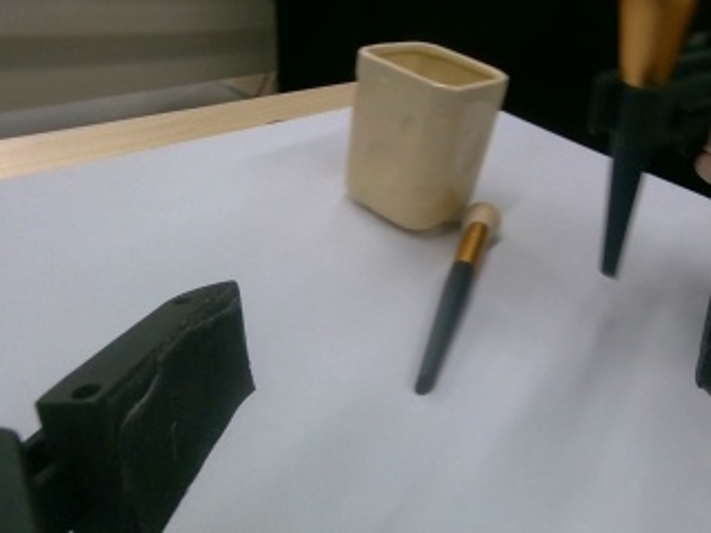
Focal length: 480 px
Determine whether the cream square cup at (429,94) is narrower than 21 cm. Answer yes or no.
yes
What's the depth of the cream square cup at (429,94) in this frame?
About 0.286 m from the camera.
